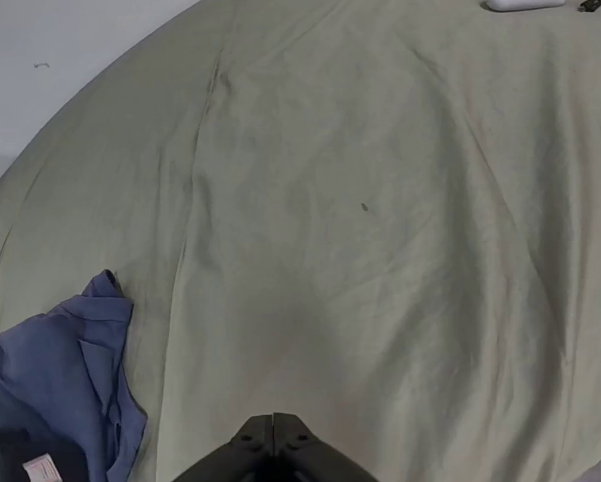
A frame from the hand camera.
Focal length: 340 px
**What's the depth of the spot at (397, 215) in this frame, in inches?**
around 7.6 in

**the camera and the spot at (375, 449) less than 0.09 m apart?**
no

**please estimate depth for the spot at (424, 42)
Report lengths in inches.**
around 11.1 in

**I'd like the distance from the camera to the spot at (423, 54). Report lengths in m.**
around 0.271 m

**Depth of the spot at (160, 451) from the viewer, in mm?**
around 167 mm

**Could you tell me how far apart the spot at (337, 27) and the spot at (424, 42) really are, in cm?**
around 12.1 cm

